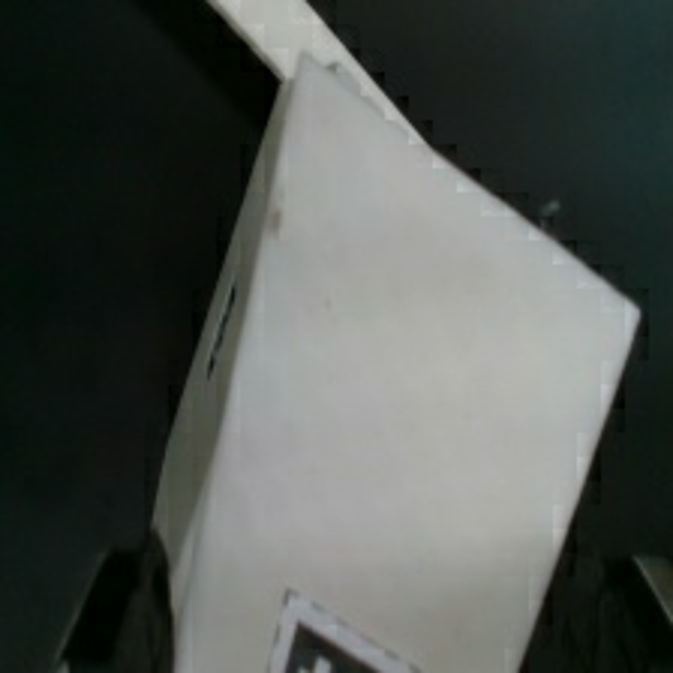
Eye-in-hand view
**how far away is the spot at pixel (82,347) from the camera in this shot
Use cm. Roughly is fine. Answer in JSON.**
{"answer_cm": 24}

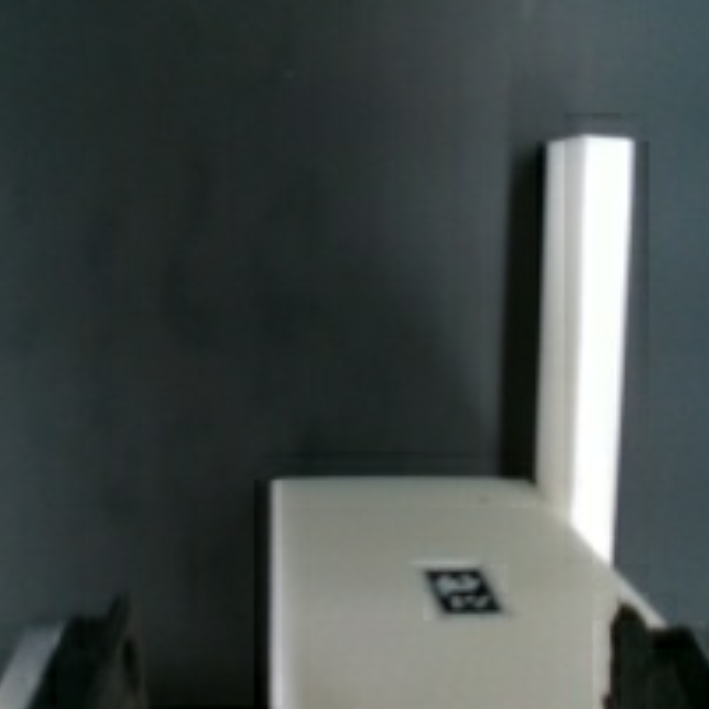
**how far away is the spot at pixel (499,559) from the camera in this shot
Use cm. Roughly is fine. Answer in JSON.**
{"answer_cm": 21}

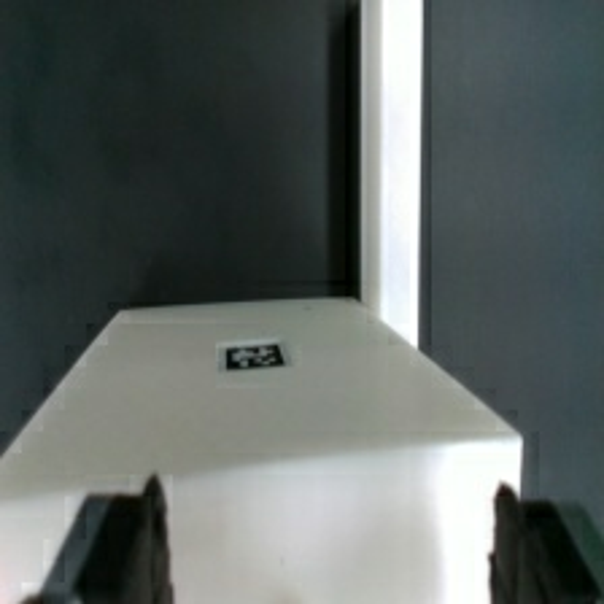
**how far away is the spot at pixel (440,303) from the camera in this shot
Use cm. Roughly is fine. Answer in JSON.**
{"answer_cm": 24}

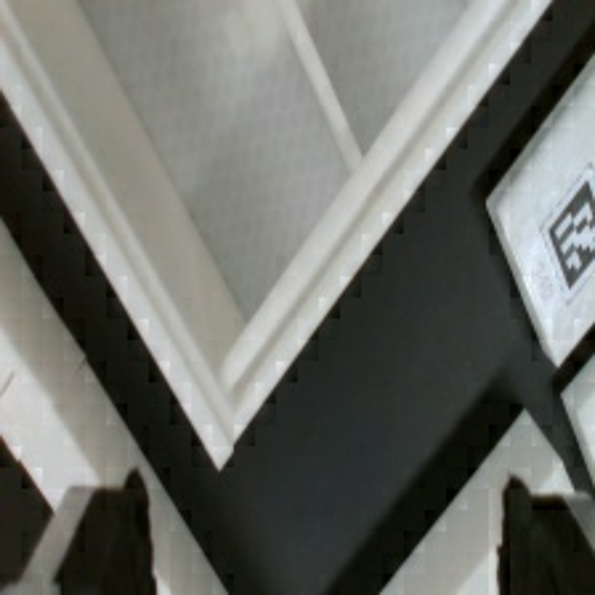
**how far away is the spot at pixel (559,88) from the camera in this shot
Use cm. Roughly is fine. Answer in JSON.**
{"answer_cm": 19}

